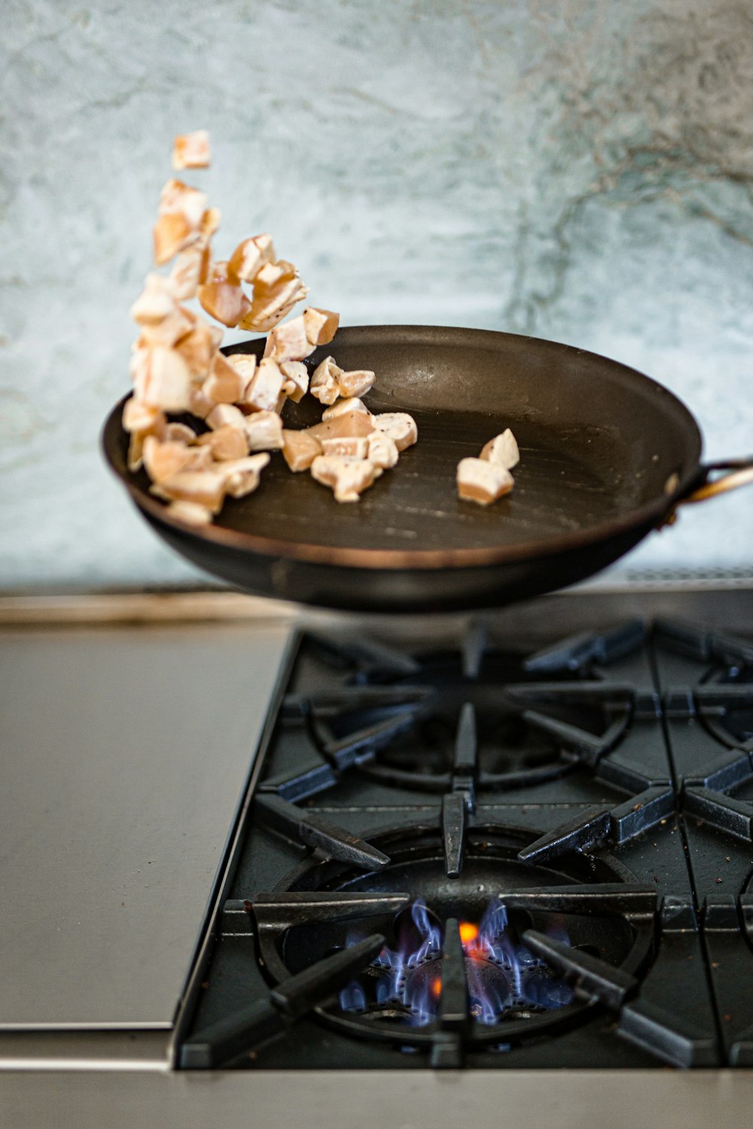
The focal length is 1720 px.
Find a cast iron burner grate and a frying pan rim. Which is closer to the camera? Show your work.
Cast iron burner grate: at (443, 950), depth: about 93.6 cm
Frying pan rim: at (427, 555), depth: about 83.1 cm
Compare the depths: 83.1 < 93.6
Closer to the camera: frying pan rim
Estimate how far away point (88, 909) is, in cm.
101.4
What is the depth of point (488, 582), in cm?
84.7
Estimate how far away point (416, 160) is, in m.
1.216
